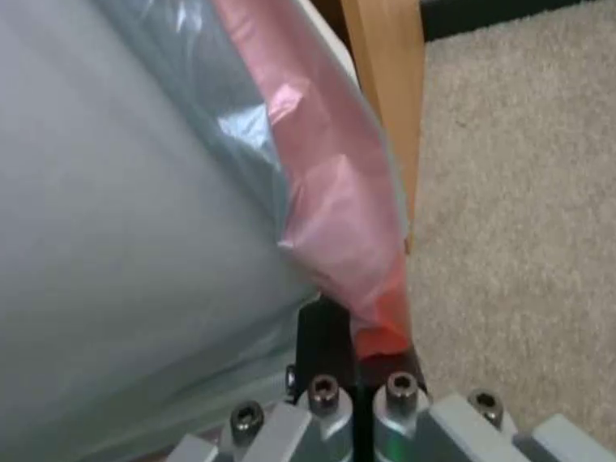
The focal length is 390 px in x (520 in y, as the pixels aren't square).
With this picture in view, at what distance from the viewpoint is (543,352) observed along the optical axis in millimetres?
334

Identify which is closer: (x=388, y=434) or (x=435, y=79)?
(x=388, y=434)

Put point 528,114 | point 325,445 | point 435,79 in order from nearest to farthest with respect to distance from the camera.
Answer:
1. point 325,445
2. point 528,114
3. point 435,79

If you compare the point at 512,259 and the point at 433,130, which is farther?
the point at 433,130

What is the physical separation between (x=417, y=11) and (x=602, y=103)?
26.2 cm

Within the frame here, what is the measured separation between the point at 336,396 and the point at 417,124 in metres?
0.48

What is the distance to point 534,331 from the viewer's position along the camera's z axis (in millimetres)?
347

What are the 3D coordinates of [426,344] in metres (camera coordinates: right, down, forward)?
(0.117, 0.084, 0.378)

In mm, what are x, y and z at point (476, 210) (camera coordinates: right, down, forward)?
(192, -18, 440)

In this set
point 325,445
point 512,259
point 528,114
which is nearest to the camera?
point 325,445

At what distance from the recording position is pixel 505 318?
363mm

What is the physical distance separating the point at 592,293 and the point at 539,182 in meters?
0.12

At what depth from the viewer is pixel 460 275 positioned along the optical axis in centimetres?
40.3

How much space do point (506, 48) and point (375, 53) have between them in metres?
0.33

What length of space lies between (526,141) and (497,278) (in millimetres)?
159

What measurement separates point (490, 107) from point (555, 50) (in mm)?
115

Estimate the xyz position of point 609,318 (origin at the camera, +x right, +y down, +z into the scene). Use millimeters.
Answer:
(263, 57, 328)

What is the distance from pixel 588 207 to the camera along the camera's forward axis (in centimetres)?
39.0

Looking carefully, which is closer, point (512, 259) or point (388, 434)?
point (388, 434)

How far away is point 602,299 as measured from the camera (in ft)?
1.11

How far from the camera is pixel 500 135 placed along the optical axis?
0.48 meters

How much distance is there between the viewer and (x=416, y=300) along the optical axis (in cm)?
40.8

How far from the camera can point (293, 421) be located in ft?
0.25
